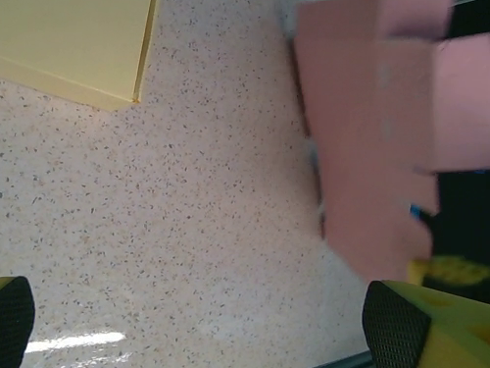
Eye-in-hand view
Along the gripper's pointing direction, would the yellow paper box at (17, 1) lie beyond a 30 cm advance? no
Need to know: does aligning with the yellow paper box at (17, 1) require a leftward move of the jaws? yes
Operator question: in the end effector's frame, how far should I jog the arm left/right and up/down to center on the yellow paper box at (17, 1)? 11.5 cm left, then 5.2 cm up
